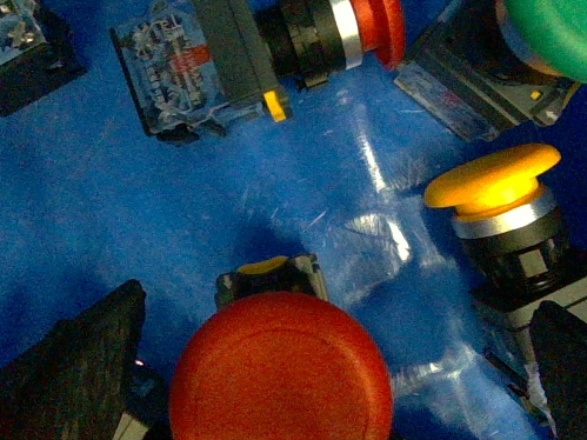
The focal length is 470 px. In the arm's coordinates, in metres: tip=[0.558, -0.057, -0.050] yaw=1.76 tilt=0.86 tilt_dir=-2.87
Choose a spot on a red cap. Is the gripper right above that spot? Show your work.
Red cap: at (282, 382)
Where the gripper would land: (334, 299)
Offset right in the picture ≈ -0.008 m
Offset up in the picture ≈ -0.016 m
Picture right, in the arm's axes = (cos(yaw), sin(yaw)) = (cos(1.76), sin(1.76)) = (-0.188, 0.982)
Picture up, in the arm's axes = (-sin(yaw), cos(yaw)) = (-0.982, -0.188)
Move = offset right · picture right + offset up · picture up = -0.008 · (-0.188, 0.982) + (-0.016) · (-0.982, -0.188) = (0.017, -0.005) m
Target = tip + move = (0.558, -0.057) + (0.017, -0.005) = (0.575, -0.062) m
Distance to move = √(0.017² + (-0.005)²) = 0.018 m
Lined up (within 0.02 m)? 0.018 < 0.02, so yes
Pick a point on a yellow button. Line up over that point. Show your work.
Yellow button: at (497, 182)
Where the gripper would land: (334, 299)
Offset right in the picture ≈ 0.043 m
Offset up in the picture ≈ 0.032 m
Picture right, in the arm's axes = (cos(yaw), sin(yaw)) = (cos(1.76), sin(1.76)) = (-0.188, 0.982)
Picture up, in the arm's axes = (-sin(yaw), cos(yaw)) = (-0.982, -0.188)
Move = offset right · picture right + offset up · picture up = 0.043 · (-0.188, 0.982) + 0.032 · (-0.982, -0.188) = (-0.040, 0.036) m
Target = tip + move = (0.558, -0.057) + (-0.040, 0.036) = (0.518, -0.021) m
Distance to move = √((-0.040)² + 0.036²) = 0.054 m
Lined up before the move (within 0.02 m)? 0.054 ≥ 0.02, so no
